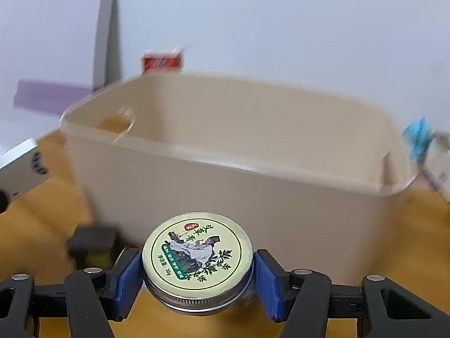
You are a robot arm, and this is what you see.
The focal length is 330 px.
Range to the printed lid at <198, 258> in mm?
124
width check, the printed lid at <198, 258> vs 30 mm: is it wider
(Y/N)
Y.
